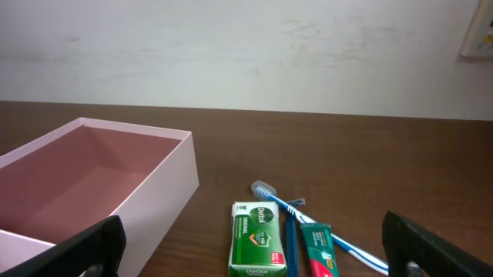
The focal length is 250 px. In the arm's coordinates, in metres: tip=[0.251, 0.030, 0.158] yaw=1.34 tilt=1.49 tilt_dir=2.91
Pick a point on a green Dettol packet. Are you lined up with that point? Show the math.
Green Dettol packet: at (257, 260)
Spot straight below the gripper: below the picture
Offset right in the picture ≈ 0.010 m
Offset up in the picture ≈ 0.085 m
Picture right, in the arm's axes = (cos(yaw), sin(yaw)) = (cos(1.34), sin(1.34)) = (0.229, 0.973)
Picture up, in the arm's axes = (-sin(yaw), cos(yaw)) = (-0.973, 0.229)
Move = offset right * picture right + offset up * picture up = 0.010 * (0.229, 0.973) + 0.085 * (-0.973, 0.229) = (-0.080, 0.029) m
New position = tip + move = (0.251, 0.030) + (-0.080, 0.029) = (0.171, 0.059) m
Distance to move = sqrt((-0.080)^2 + 0.029^2) = 0.085 m
Lined up (within 0.02 m)? 0.085 >= 0.02, so no
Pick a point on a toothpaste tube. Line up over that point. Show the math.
Toothpaste tube: at (316, 231)
Spot straight below the gripper: below the picture
Offset right in the picture ≈ 0.078 m
Offset up in the picture ≈ 0.128 m
Picture right, in the arm's axes = (cos(yaw), sin(yaw)) = (cos(1.34), sin(1.34)) = (0.229, 0.973)
Picture up, in the arm's axes = (-sin(yaw), cos(yaw)) = (-0.973, 0.229)
Move = offset right * picture right + offset up * picture up = 0.078 * (0.229, 0.973) + 0.128 * (-0.973, 0.229) = (-0.107, 0.105) m
New position = tip + move = (0.251, 0.030) + (-0.107, 0.105) = (0.144, 0.135) m
Distance to move = sqrt((-0.107)^2 + 0.105^2) = 0.150 m
Lined up before the move (within 0.02 m)? 0.150 >= 0.02, so no
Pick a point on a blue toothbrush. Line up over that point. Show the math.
Blue toothbrush: at (264, 191)
Spot straight below the gripper: below the picture
Offset right in the picture ≈ 0.024 m
Offset up in the picture ≈ 0.192 m
Picture right, in the arm's axes = (cos(yaw), sin(yaw)) = (cos(1.34), sin(1.34)) = (0.229, 0.973)
Picture up, in the arm's axes = (-sin(yaw), cos(yaw)) = (-0.973, 0.229)
Move = offset right * picture right + offset up * picture up = 0.024 * (0.229, 0.973) + 0.192 * (-0.973, 0.229) = (-0.181, 0.067) m
New position = tip + move = (0.251, 0.030) + (-0.181, 0.067) = (0.070, 0.097) m
Distance to move = sqrt((-0.181)^2 + 0.067^2) = 0.193 m
Lined up before the move (within 0.02 m)? 0.193 >= 0.02, so no
